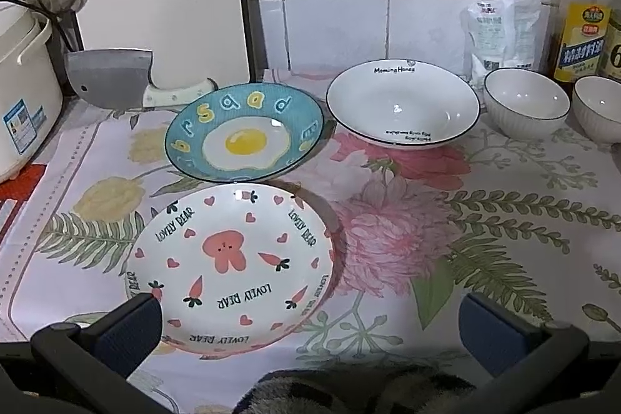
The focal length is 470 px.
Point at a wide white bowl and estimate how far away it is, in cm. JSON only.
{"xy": [403, 103], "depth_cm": 62.5}
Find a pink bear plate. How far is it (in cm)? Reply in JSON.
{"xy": [232, 266], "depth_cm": 45.8}
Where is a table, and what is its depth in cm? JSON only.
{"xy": [519, 234], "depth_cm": 45.8}
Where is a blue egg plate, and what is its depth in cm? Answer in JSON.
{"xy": [245, 132], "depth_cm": 60.2}
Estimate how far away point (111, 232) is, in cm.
50.2
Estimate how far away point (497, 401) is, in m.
0.065
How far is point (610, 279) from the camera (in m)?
0.403
